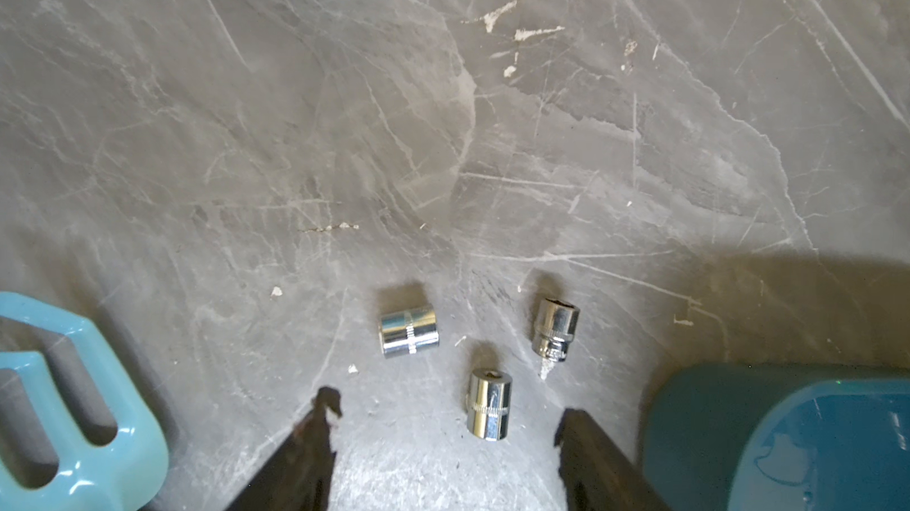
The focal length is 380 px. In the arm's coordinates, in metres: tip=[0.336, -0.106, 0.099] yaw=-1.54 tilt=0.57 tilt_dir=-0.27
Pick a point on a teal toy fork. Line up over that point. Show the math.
Teal toy fork: pixel (102, 478)
Where the gripper would land: (409, 352)
Error right in the image: about -0.125 m
Error up in the image: about -0.044 m
Image right, in the arm's axes = (cos(yaw), sin(yaw)) = (cos(-1.54), sin(-1.54)) = (0.031, -1.000)
Image up, in the arm's axes = (-sin(yaw), cos(yaw)) = (1.000, 0.031)
Move = error right * image right + error up * image up = -0.125 * (0.031, -1.000) + (-0.044) * (1.000, 0.031) = (-0.048, 0.124) m
Target = tip + move = (0.336, -0.106) + (-0.048, 0.124) = (0.288, 0.018) m
Length of the move = sqrt((-0.048)^2 + 0.124^2) = 0.133 m
Lined up to begin with (within 0.02 m)? 0.133 >= 0.02, so no
